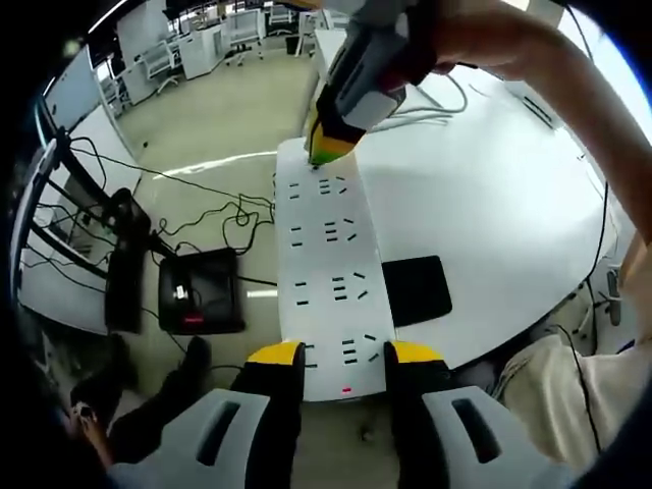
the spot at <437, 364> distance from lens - 8.2cm
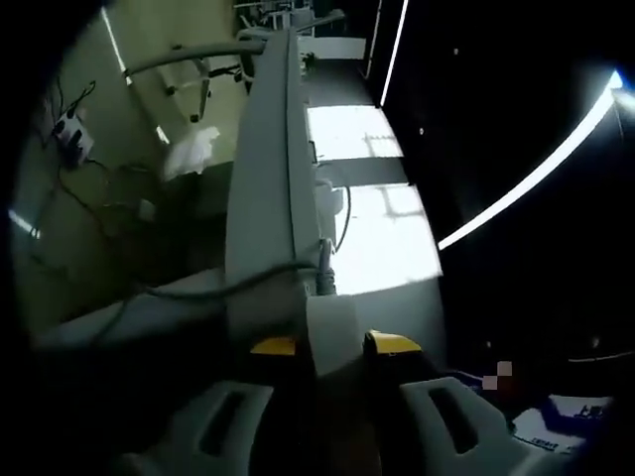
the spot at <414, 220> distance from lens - 306.9cm
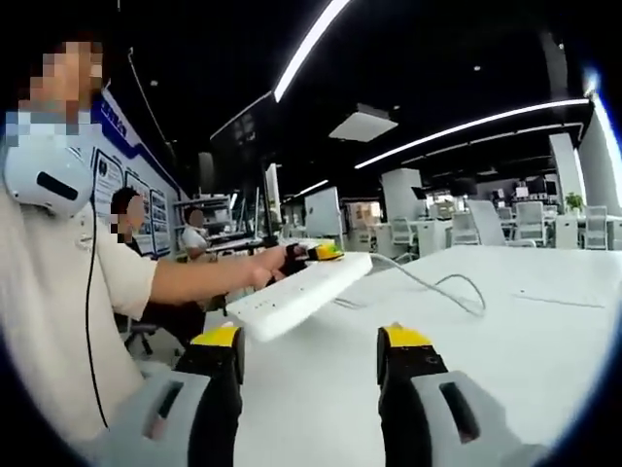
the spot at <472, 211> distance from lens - 97.4cm
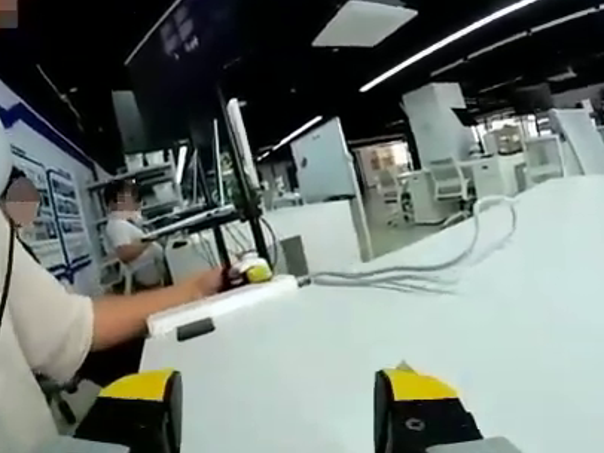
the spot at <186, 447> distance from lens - 15.4cm
